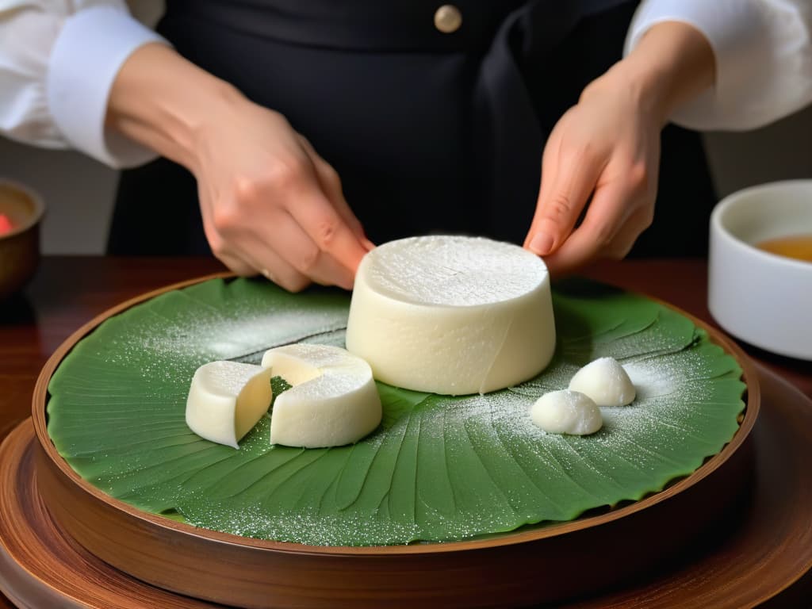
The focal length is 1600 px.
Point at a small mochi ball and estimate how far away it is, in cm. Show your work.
Pixel: (567, 413)
Endpoints: (530, 408), (603, 418)
Size in pixels = √((603 − 530)² + (418 − 408)²) = 74 px
Physical size ≈ 4.3 cm
Distance = focal length × physical size ÷ size in pixels = 1600 × 4.3 ÷ 74 = 93.0 cm
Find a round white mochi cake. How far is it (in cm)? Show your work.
Pixel: (452, 315)
Endpoints: (350, 308), (553, 319)
Size in pixels = √((553 − 350)² + (319 − 308)²) = 203 px
Physical size ≈ 12.7 cm
Distance = focal length × physical size ÷ size in pixels = 1600 × 12.7 ÷ 203 = 100.1 cm
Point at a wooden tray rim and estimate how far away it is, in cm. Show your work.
Pixel: (382, 549)
Endpoints: (36, 438), (718, 467)
Size in pixels = √((718 − 36)² + (467 − 438)²) = 683 px
Physical size ≈ 37.3 cm
Distance = focal length × physical size ÷ size in pixels = 1600 × 37.3 ÷ 683 = 87.4 cm
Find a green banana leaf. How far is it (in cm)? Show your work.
Pixel: (413, 434)
Endpoints: (47, 425), (735, 425)
Size in pixels = 735 − 47 = 688 px
Physical size ≈ 40.0 cm
Distance = focal length × physical size ÷ size in pixels = 1600 × 40.0 ÷ 688 = 93.0 cm
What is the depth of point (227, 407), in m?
0.92
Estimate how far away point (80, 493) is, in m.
0.87
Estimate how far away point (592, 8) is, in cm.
131.1
